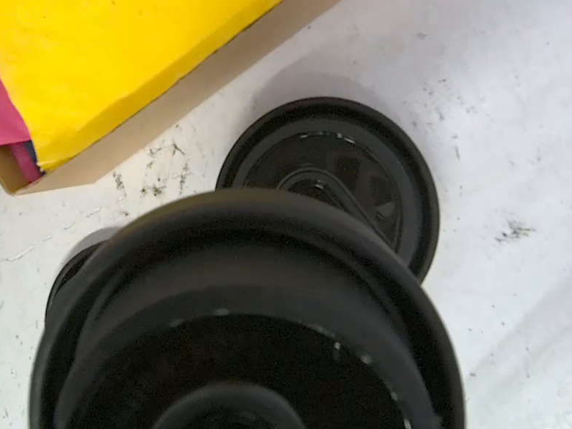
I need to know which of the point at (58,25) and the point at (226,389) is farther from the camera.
the point at (58,25)
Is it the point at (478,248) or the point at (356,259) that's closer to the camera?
the point at (356,259)
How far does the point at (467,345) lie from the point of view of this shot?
21.6 cm
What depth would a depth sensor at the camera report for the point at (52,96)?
18.9 cm
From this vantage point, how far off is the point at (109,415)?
8.4 cm
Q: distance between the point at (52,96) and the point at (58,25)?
2.7 cm
